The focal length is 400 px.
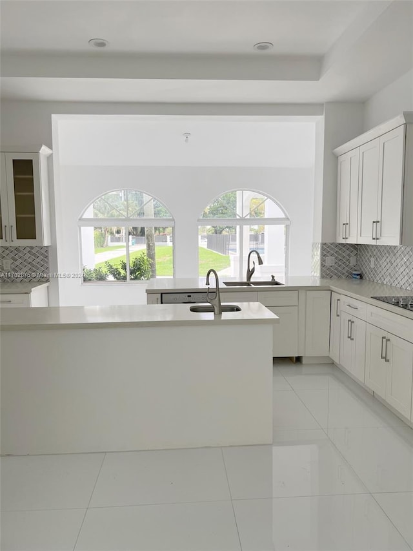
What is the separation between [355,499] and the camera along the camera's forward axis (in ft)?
6.71

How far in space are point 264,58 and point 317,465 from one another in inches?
132

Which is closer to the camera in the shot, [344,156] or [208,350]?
[208,350]

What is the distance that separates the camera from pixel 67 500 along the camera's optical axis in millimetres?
2068

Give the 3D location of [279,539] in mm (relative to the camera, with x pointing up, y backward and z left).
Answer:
(-1163, -1779, -320)

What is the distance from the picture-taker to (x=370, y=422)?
9.57ft

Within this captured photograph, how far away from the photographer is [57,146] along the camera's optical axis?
179 inches

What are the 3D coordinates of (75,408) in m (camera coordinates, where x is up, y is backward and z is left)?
(-0.83, -2.51, 0.81)

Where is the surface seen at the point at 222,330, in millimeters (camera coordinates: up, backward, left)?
(-345, -2539, -103)

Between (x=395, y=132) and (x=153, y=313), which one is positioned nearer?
(x=153, y=313)

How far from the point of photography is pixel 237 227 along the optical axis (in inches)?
322

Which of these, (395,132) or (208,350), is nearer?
(208,350)

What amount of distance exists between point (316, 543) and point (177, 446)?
105 cm

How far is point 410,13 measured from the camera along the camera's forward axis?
8.50 feet

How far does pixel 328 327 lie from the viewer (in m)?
4.11

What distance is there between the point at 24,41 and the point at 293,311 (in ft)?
11.1

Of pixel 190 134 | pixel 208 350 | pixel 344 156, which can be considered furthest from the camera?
pixel 190 134

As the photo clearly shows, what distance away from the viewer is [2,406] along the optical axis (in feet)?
8.11

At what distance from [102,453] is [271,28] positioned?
3.30 m

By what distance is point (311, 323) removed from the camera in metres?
4.12

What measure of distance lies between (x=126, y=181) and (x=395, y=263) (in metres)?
5.15

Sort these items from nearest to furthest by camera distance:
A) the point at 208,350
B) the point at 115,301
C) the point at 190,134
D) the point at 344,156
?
the point at 208,350 < the point at 344,156 < the point at 190,134 < the point at 115,301

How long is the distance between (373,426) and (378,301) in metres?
0.92
